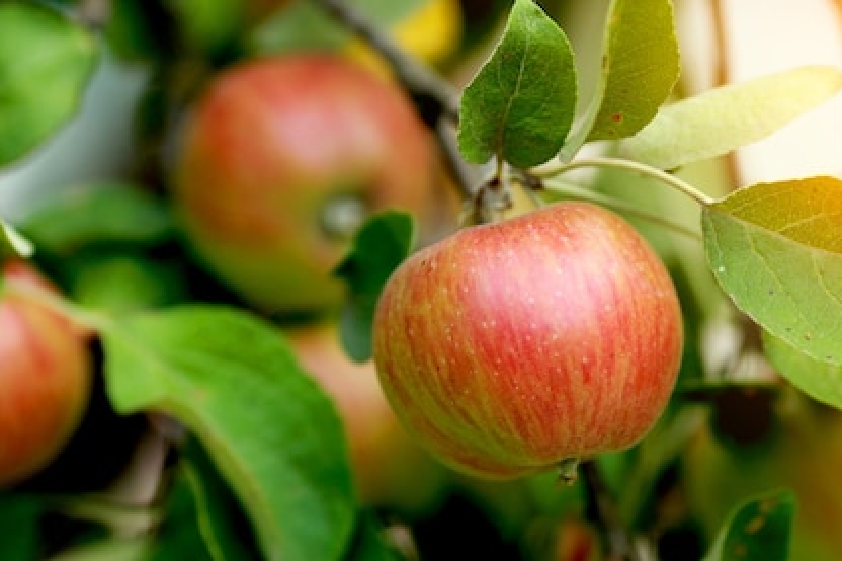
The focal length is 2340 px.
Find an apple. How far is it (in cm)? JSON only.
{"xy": [529, 343], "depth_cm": 51.0}
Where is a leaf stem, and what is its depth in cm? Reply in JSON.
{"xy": [628, 169], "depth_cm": 54.3}
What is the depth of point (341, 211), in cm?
72.4
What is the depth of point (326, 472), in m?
0.618
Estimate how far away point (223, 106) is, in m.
0.724
